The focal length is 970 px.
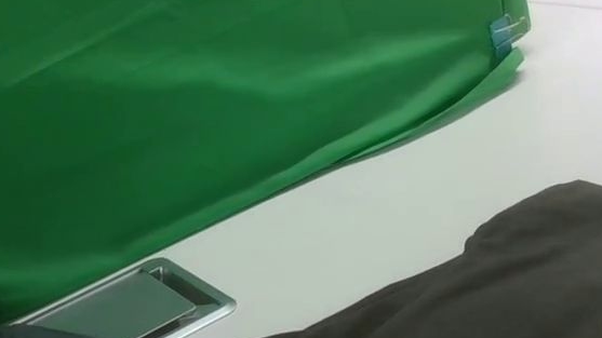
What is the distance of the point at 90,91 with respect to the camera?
702 mm

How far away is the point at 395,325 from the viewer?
0.521m

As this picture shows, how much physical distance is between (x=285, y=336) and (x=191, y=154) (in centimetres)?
22.2

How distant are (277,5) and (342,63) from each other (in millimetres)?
82

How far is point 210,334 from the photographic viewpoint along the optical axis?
24.77 inches

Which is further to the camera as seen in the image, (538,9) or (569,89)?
(538,9)

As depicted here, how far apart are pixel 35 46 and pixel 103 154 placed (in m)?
0.095

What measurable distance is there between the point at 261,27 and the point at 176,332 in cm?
26.4

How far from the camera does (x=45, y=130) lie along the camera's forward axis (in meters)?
0.688

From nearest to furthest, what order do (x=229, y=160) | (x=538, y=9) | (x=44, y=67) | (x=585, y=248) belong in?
(x=585, y=248), (x=44, y=67), (x=229, y=160), (x=538, y=9)

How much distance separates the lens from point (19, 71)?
2.196 feet

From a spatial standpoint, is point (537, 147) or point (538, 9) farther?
point (538, 9)

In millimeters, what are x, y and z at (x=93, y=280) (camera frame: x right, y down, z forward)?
(-157, 84, 725)

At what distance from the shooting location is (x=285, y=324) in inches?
24.51

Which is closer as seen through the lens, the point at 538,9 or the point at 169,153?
the point at 169,153

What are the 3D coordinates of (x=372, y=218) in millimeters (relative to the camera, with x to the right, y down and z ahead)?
(52, 37, 733)

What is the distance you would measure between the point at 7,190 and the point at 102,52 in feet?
0.397

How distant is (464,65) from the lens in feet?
2.978

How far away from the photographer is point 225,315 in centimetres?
64.5

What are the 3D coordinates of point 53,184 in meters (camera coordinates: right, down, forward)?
(-0.180, 0.010, 0.700)

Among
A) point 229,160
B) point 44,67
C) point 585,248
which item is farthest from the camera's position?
point 229,160

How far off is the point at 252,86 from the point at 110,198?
0.476ft

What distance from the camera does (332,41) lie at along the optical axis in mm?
821
